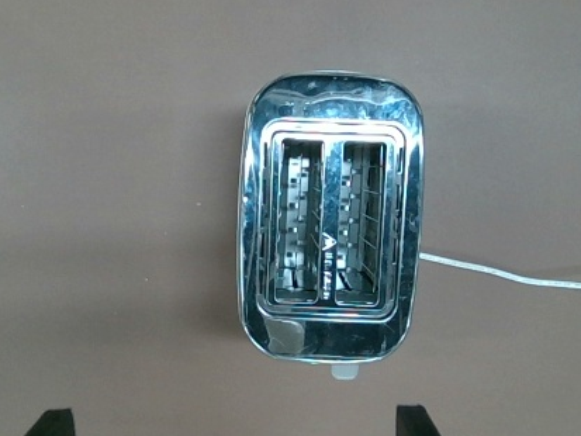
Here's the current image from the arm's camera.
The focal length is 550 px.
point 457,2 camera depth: 0.617 metres.
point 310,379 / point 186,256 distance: 0.209 metres.
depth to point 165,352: 0.651 metres.
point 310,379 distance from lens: 0.657 metres.
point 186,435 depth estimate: 0.662 metres.
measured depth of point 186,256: 0.640 metres.
